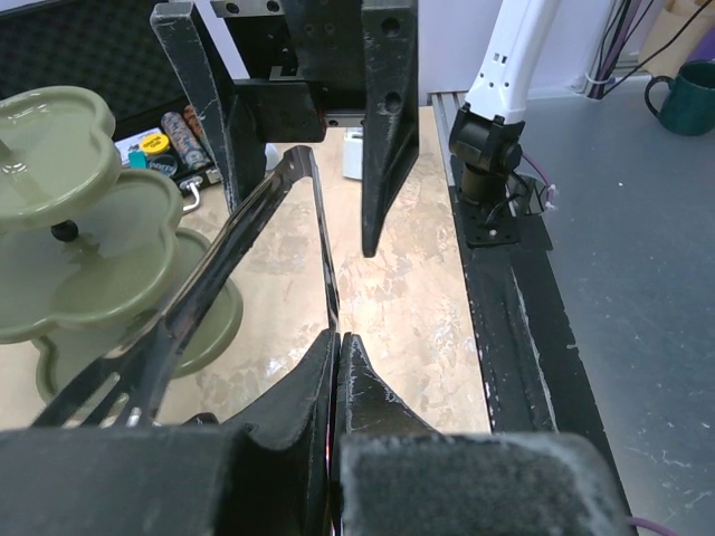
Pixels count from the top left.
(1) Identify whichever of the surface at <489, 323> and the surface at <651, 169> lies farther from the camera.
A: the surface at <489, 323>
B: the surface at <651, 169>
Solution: B: the surface at <651, 169>
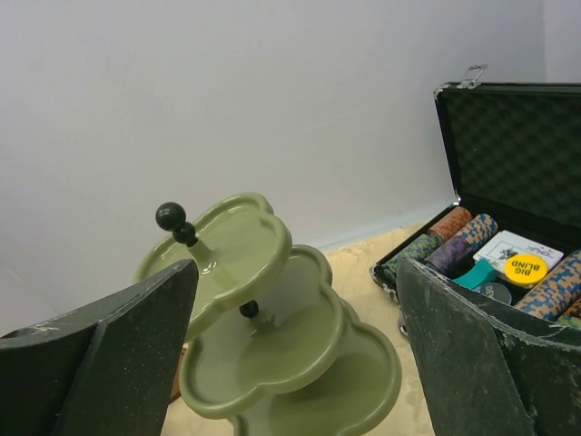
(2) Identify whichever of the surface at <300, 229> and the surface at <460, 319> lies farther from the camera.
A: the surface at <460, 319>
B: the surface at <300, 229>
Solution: B: the surface at <300, 229>
